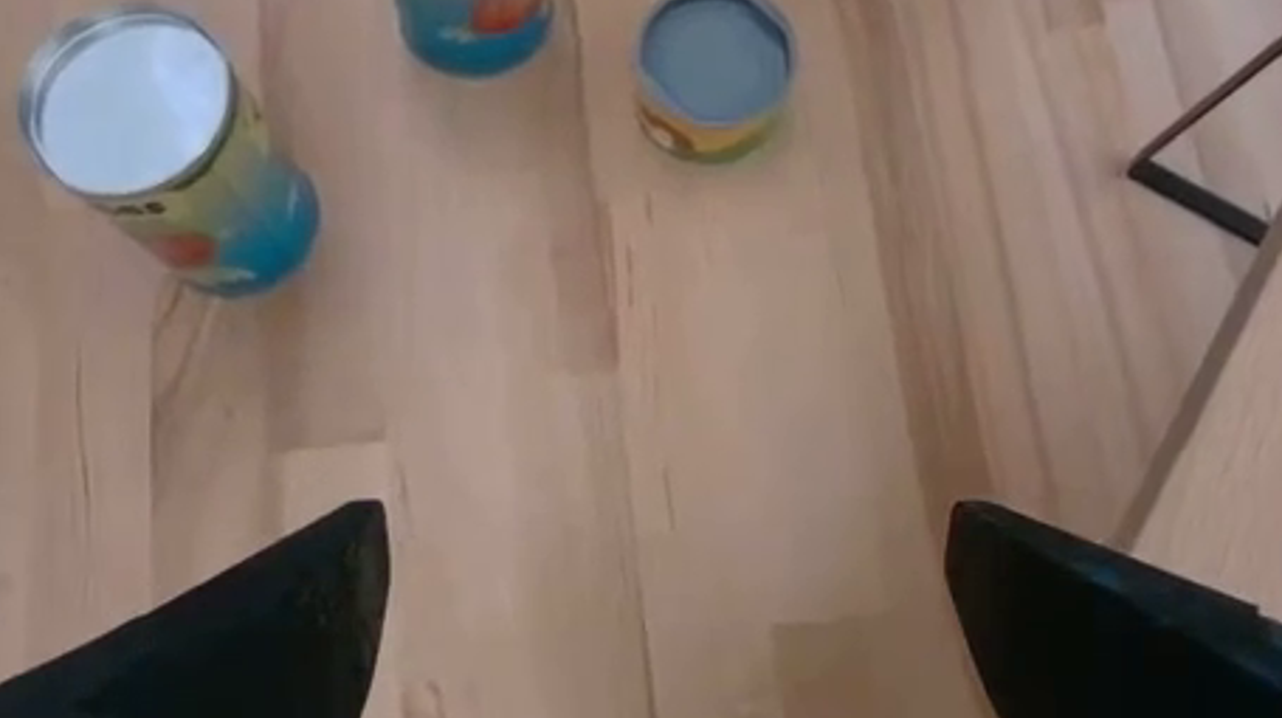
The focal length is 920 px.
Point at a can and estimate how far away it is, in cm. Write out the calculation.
Pixel: (142, 122)
Edge pixels: (57, 33), (292, 268)
Size in the image = √((292 − 57)² + (268 − 33)²) = 332 px
True size ≈ 11.1 cm
Distance = focal length × true size / size in the image = 920 × 11.1 / 332 = 30.8 cm
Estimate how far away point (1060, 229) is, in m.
0.379
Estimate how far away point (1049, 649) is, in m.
0.088
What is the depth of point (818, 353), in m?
0.367
